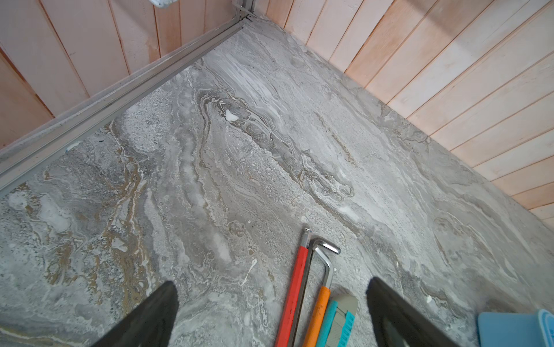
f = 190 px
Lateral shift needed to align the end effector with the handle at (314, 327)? Close to 4.7 cm to the right.
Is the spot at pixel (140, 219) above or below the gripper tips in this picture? The spot at pixel (140, 219) appears above the gripper tips in the picture.
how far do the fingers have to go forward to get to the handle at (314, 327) About 5.7 cm along the axis.
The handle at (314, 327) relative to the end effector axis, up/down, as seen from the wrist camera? Offset is 13.7 cm down.
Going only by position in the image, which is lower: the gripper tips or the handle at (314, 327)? In the image, the handle at (314, 327) appears lower than the gripper tips.
